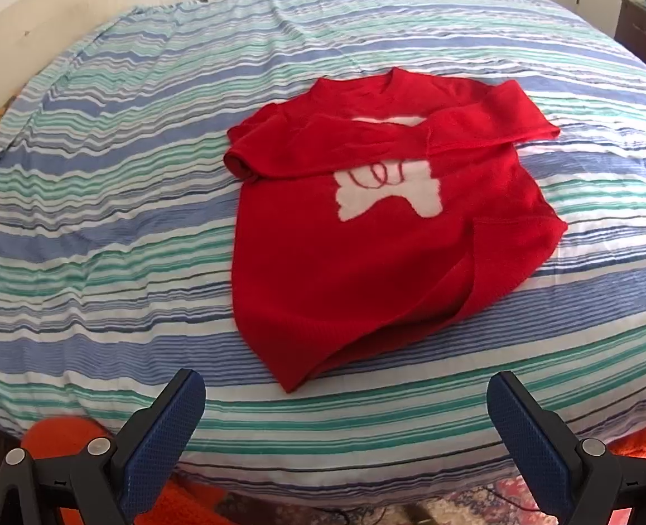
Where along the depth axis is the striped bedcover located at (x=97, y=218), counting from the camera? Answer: 467 mm
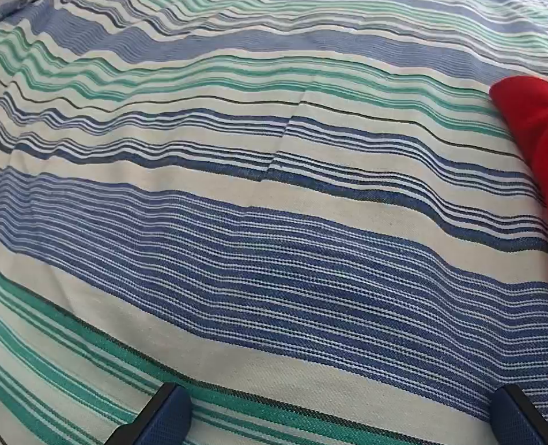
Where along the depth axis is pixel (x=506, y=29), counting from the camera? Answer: 327 mm
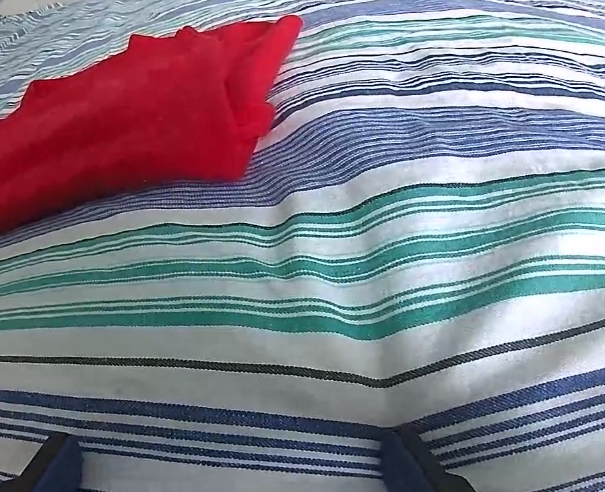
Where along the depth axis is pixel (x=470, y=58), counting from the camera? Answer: 211 mm
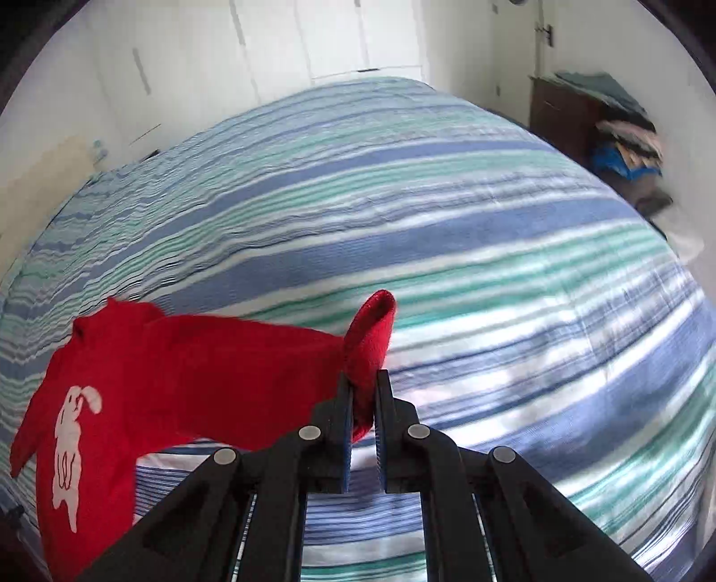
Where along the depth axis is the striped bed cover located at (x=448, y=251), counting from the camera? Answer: 223 mm
